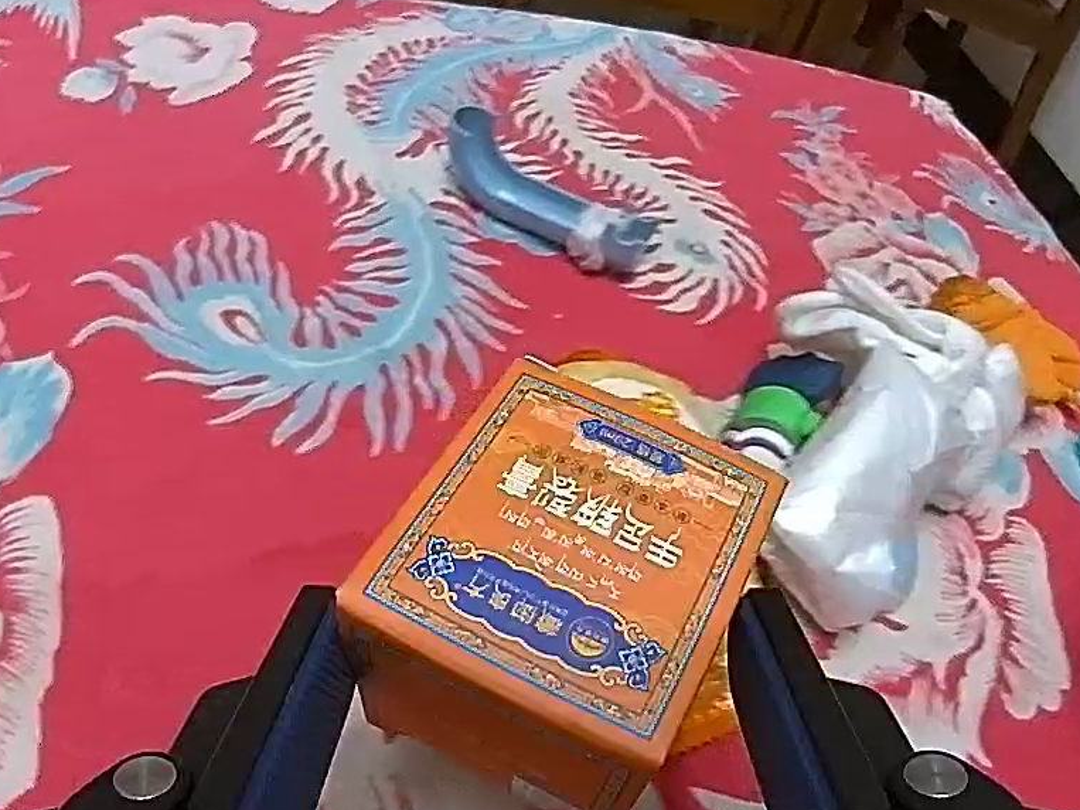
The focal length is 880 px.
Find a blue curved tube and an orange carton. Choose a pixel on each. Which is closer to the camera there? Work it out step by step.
Blue curved tube: pixel (605, 240), depth: about 26.3 cm
Orange carton: pixel (541, 611), depth: about 10.5 cm
Comparison: 10.5 < 26.3
Answer: orange carton
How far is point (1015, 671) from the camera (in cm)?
20.3
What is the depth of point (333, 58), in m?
0.33
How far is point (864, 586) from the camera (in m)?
0.18
